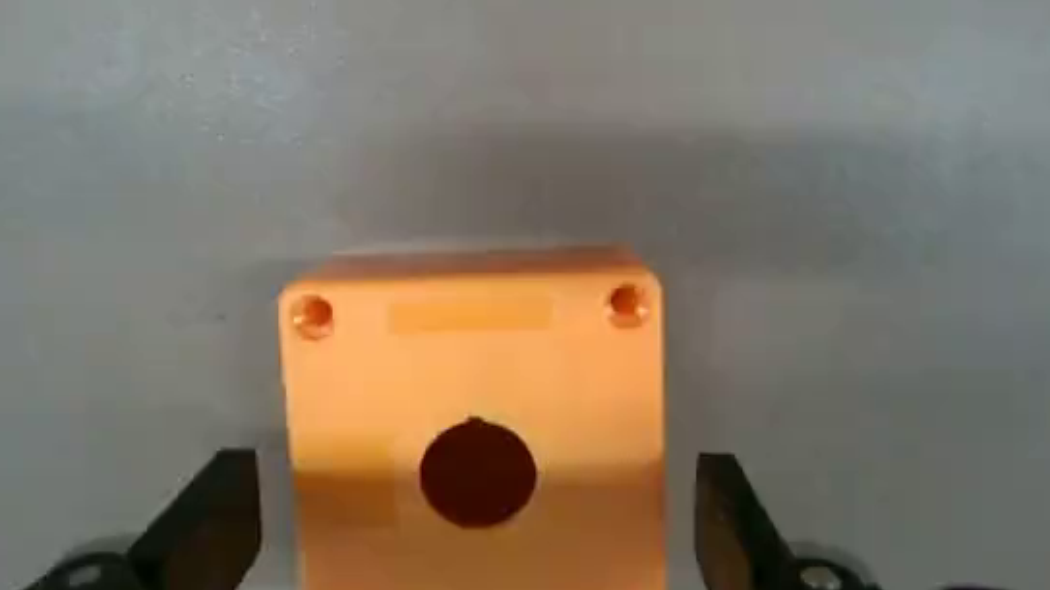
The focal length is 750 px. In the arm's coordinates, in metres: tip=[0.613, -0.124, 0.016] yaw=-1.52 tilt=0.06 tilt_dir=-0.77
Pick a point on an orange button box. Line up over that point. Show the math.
Orange button box: at (474, 385)
Spot straight below the gripper: (481, 464)
Gap right in the picture ≈ -0.001 m
Gap up in the picture ≈ 0.021 m
Picture right, in the arm's axes = (cos(yaw), sin(yaw)) = (cos(-1.52), sin(-1.52)) = (0.051, -0.999)
Picture up, in the arm's axes = (-sin(yaw), cos(yaw)) = (0.999, 0.051)
Move = gap right × picture right + gap up × picture up = -0.001 × (0.051, -0.999) + 0.021 × (0.999, 0.051) = (0.021, 0.002) m
Goal = tip + move = (0.613, -0.124) + (0.021, 0.002) = (0.634, -0.122) m
Distance to move = √(0.021² + 0.002²) = 0.021 m
Lined up already (within 0.02 m)? 0.021 ≥ 0.02, so no
